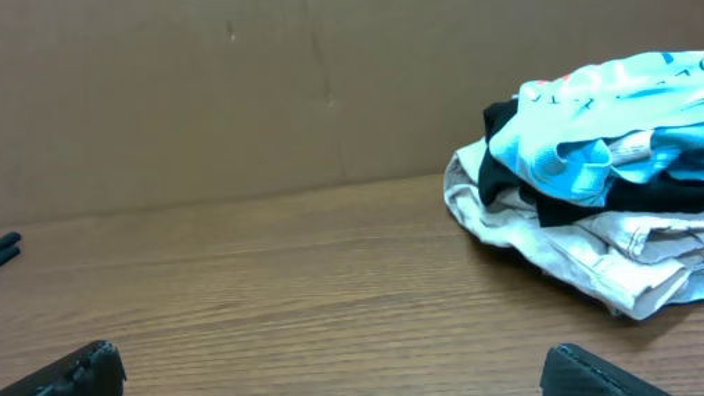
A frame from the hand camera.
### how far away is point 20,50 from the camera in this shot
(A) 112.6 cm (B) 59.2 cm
(B) 59.2 cm

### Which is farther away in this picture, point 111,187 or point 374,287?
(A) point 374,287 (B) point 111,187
(B) point 111,187

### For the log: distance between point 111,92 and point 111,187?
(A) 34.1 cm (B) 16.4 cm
(B) 16.4 cm

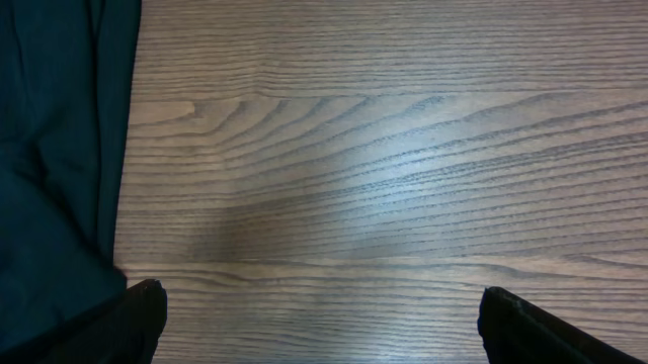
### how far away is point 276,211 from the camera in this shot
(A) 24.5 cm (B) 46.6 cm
(A) 24.5 cm

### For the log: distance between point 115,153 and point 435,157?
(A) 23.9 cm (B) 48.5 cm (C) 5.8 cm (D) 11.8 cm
(A) 23.9 cm

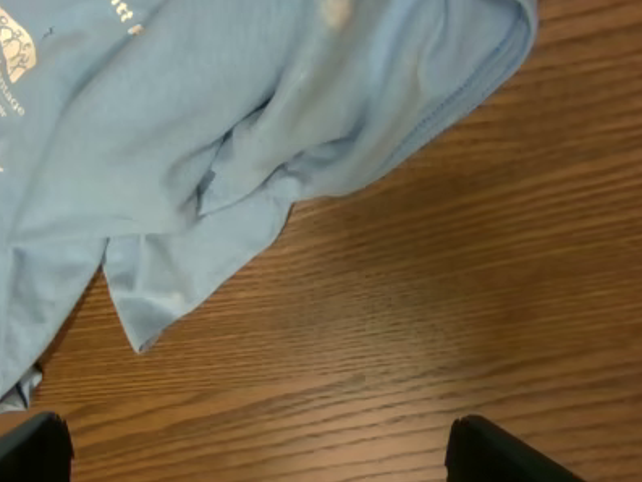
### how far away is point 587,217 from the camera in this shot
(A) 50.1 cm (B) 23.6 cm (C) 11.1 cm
(B) 23.6 cm

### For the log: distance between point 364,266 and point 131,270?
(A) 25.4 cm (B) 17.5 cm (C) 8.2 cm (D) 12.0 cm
(D) 12.0 cm

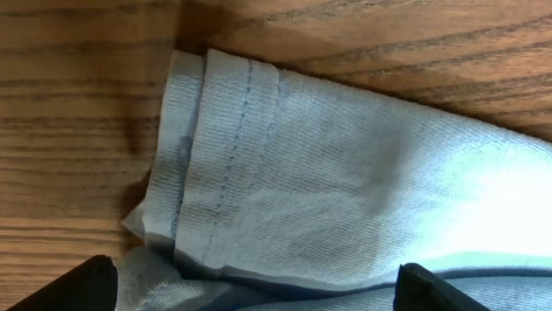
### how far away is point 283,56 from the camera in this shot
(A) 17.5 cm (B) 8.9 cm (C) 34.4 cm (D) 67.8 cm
(B) 8.9 cm

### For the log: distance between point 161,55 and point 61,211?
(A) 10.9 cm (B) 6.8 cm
(B) 6.8 cm

